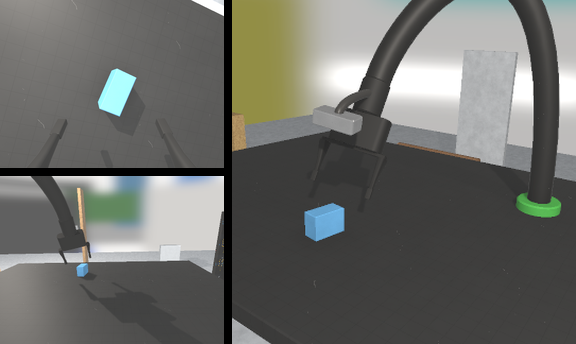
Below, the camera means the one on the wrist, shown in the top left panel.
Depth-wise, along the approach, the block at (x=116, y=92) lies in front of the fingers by 4.1 cm.
